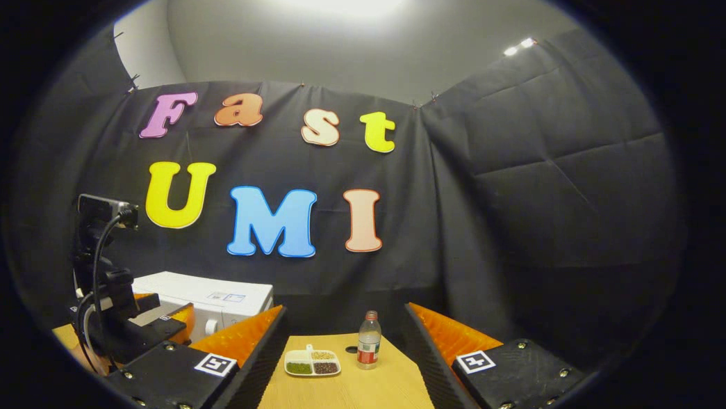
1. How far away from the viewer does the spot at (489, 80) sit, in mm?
731
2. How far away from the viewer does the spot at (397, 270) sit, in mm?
884
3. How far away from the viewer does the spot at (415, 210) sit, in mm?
978
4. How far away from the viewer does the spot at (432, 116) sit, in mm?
1078
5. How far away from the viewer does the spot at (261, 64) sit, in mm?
1525
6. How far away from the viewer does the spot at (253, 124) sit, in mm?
857
